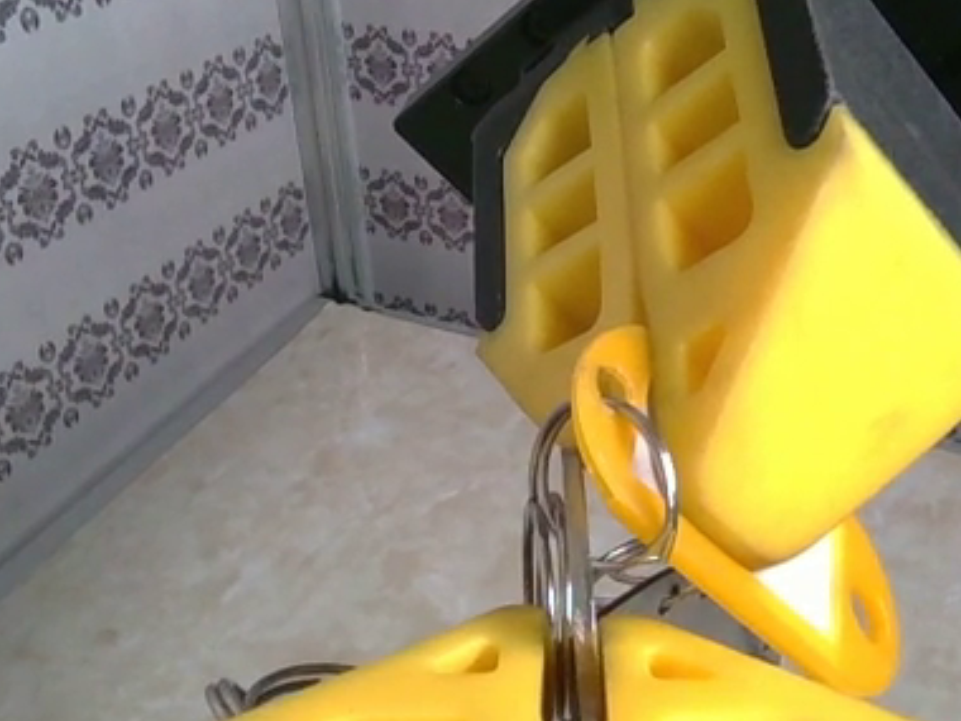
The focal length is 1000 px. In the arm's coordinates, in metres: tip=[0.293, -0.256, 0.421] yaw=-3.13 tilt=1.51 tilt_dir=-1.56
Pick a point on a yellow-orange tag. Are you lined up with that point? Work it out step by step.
Yellow-orange tag: at (825, 608)
Going straight down, the gripper lands at: (578, 662)
Error right in the image ≈ 0.024 m
Error up in the image ≈ 0.005 m
Image right, in the arm's axes = (cos(yaw), sin(yaw)) = (cos(-3.13), sin(-3.13)) = (-1.000, -0.012)
Image up, in the arm's axes = (-sin(yaw), cos(yaw)) = (0.012, -1.000)
Move = error right * image right + error up * image up = 0.024 * (-1.000, -0.012) + 0.005 * (0.012, -1.000) = (-0.024, -0.005) m
Goal = tip + move = (0.293, -0.256) + (-0.024, -0.005) = (0.269, -0.261) m
Distance to move = sqrt((-0.024)^2 + (-0.005)^2) = 0.025 m
Lined up (within 0.02 m)? 0.025 >= 0.02, so no
